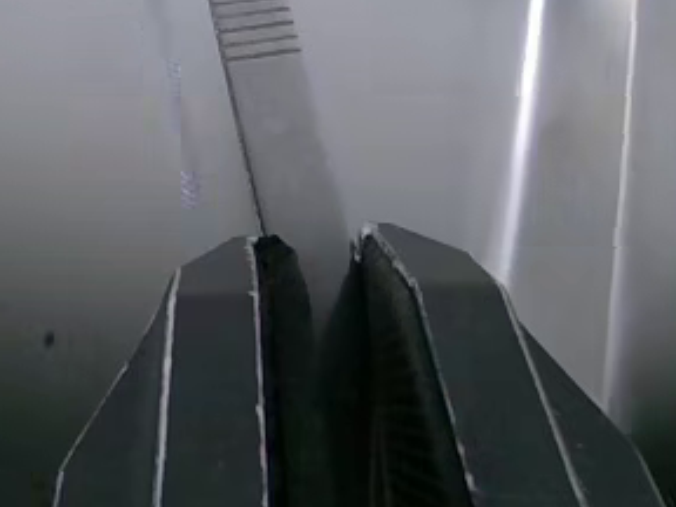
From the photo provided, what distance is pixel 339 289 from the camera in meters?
0.09

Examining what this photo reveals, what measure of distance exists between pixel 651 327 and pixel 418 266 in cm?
3.4

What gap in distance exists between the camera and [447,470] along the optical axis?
6.4 centimetres

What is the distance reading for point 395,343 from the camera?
7.7 cm

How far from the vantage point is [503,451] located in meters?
0.06

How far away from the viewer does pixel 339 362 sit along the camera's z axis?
87mm

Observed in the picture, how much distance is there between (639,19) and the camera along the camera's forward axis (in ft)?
0.38

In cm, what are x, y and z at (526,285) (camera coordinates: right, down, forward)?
(2.3, 0.4, 12.0)

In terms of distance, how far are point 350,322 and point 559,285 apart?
37mm

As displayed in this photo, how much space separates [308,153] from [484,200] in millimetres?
34

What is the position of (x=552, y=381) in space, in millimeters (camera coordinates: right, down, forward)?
(16, 9, 72)

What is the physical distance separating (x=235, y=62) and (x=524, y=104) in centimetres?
4.5

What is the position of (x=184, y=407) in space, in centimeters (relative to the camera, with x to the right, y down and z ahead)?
(-1.1, 1.1, 6.5)

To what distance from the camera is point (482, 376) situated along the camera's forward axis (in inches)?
2.75

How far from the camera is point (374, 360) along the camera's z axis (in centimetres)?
8.4

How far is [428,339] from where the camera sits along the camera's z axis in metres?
0.07
